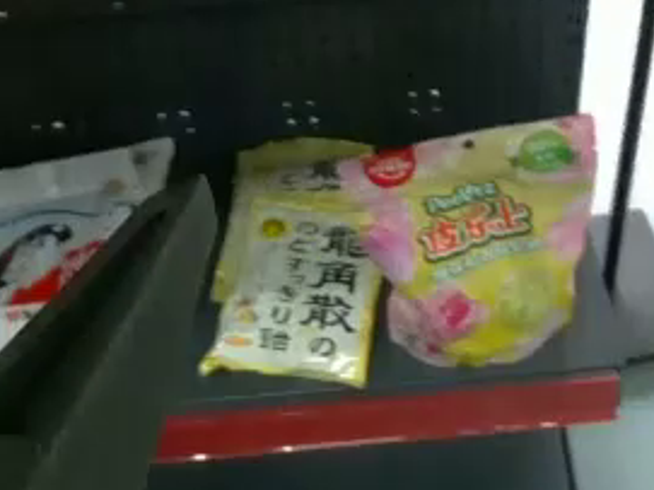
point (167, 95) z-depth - 78.9 cm.
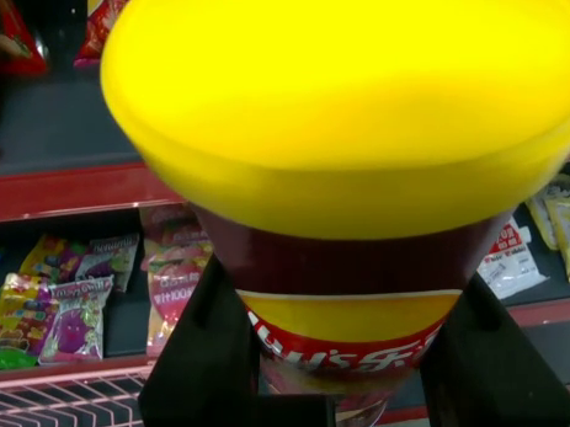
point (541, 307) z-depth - 68.3 cm.
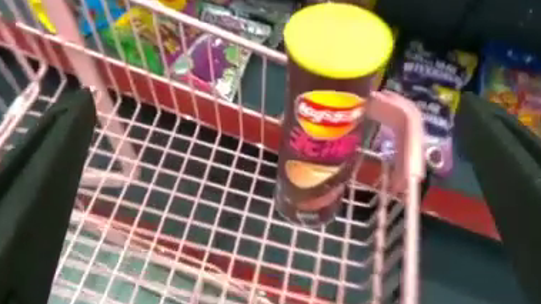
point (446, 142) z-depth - 66.1 cm.
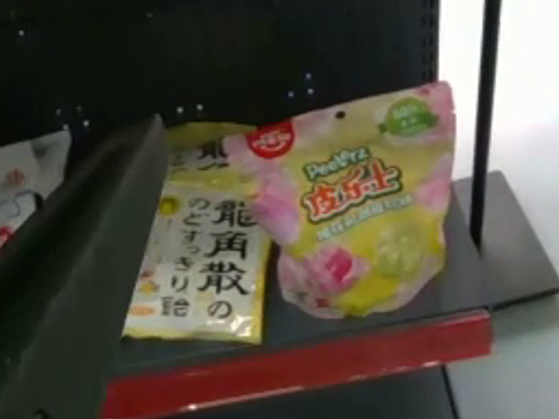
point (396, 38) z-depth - 76.3 cm.
